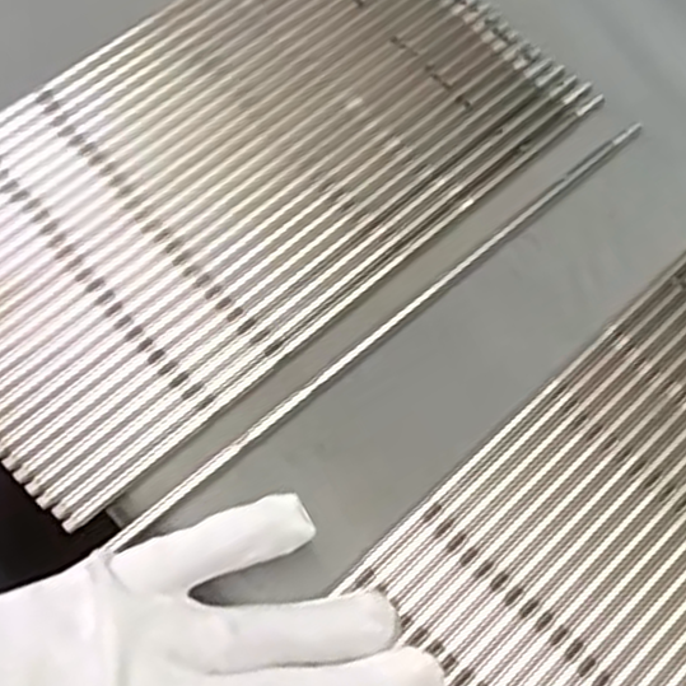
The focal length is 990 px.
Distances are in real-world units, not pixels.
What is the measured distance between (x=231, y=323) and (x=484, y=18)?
166mm

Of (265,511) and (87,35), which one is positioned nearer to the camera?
(265,511)

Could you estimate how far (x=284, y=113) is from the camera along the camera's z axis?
1.264ft

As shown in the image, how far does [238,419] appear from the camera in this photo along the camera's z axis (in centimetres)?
33.7

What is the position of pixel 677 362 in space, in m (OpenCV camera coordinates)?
(0.117, 0.007, 0.341)

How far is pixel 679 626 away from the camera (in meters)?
0.306

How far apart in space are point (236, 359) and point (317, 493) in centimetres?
5.6

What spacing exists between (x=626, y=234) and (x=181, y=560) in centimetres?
19.7

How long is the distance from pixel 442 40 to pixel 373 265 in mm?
105

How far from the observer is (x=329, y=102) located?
0.387 metres

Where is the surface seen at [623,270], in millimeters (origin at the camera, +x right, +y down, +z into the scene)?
(102, -26, 357)

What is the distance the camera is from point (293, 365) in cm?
34.3

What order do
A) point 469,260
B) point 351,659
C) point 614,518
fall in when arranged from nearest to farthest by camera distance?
point 351,659 < point 614,518 < point 469,260

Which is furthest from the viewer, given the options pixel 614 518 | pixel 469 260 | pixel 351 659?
pixel 469 260

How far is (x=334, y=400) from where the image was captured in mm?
339

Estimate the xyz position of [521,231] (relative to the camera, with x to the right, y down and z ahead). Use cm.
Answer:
(6.6, -4.2, 36.5)

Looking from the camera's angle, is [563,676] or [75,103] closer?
[563,676]

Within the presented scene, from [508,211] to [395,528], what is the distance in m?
0.128

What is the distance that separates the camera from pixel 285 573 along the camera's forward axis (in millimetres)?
311

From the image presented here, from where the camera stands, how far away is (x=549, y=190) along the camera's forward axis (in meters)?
0.372

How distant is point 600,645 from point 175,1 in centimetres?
29.1

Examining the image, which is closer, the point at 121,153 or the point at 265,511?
the point at 265,511

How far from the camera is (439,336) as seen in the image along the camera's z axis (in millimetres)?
348
